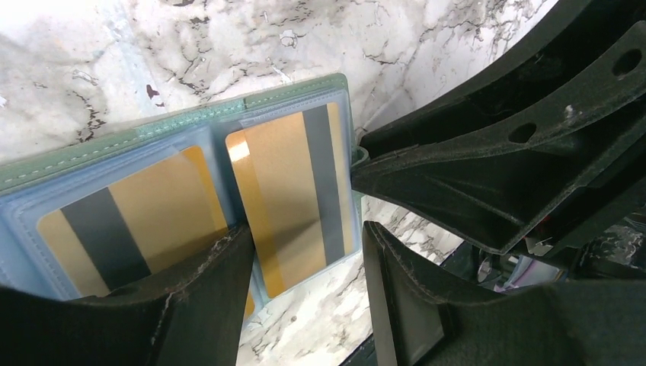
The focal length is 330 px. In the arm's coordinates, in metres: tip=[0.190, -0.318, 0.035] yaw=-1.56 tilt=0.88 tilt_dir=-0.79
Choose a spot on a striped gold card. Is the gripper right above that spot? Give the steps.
Striped gold card: at (288, 152)
Going straight down, the gripper lands at: (297, 222)
Error right in the image ≈ -0.005 m
Error up in the image ≈ 0.034 m
Image right, in the arm's axes = (cos(yaw), sin(yaw)) = (cos(-1.56), sin(-1.56)) = (0.011, -1.000)
Image up, in the arm's axes = (-sin(yaw), cos(yaw)) = (1.000, 0.011)
Move = error right × image right + error up × image up = -0.005 × (0.011, -1.000) + 0.034 × (1.000, 0.011) = (0.034, 0.005) m
New position = tip + move = (0.190, -0.318) + (0.034, 0.005) = (0.224, -0.313) m
Distance to move = √(0.034² + 0.005²) = 0.034 m
Lined up (within 0.02 m)? 0.034 ≥ 0.02, so no
